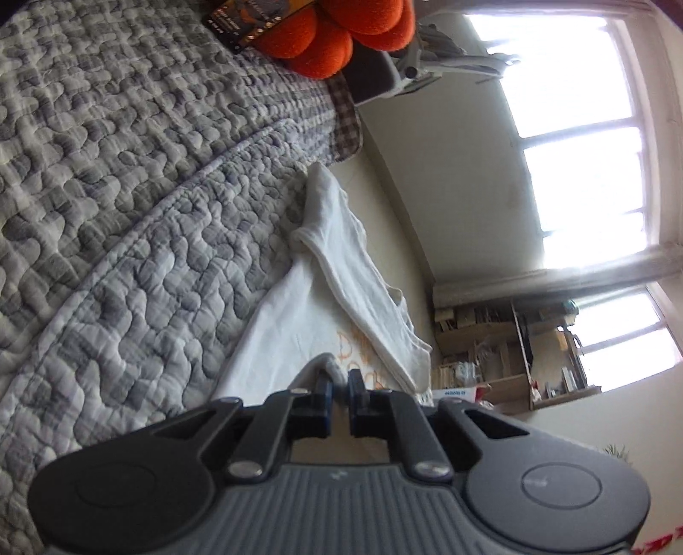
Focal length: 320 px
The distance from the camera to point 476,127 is 179 cm.
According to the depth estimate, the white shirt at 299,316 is 27 cm from the camera.
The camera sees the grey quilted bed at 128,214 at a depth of 16 cm.
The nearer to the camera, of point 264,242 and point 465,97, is point 264,242.
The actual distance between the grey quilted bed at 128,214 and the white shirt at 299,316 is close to 16 cm.
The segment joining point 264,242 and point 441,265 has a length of 248 cm.
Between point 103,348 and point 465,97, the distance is 228 cm.
